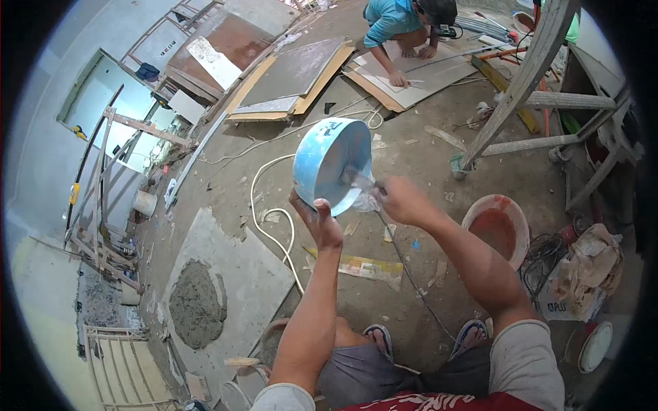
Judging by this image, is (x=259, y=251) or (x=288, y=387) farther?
(x=259, y=251)

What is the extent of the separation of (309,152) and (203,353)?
1.446 metres

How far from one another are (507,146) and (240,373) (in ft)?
4.329

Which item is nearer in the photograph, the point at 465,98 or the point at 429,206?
the point at 429,206

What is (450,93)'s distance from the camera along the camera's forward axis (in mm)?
856

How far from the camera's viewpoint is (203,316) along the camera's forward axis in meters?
1.003

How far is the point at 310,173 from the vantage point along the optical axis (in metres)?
0.284

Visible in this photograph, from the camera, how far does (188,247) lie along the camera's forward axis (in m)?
1.294

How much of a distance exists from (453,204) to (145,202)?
3.128 meters

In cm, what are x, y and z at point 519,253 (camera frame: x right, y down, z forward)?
(55.8, 13.7, 41.4)

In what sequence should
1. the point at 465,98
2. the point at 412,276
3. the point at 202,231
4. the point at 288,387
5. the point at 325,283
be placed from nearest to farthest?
the point at 288,387, the point at 325,283, the point at 412,276, the point at 465,98, the point at 202,231

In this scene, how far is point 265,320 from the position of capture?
32.90 inches

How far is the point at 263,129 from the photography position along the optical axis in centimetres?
138.5

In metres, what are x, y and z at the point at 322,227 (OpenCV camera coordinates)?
(-0.010, 0.033, 0.331)

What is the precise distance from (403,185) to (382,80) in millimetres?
1073

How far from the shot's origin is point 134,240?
232.5cm

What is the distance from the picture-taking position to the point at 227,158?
1.529 m

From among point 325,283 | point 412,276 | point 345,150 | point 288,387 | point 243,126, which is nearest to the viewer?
point 288,387

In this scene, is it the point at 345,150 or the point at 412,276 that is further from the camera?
the point at 412,276

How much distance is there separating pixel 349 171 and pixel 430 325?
0.587 m

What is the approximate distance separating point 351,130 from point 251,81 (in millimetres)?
1936

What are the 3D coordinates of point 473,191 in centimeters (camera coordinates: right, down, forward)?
(55.5, -5.6, 67.2)

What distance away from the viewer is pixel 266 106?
1.322 meters
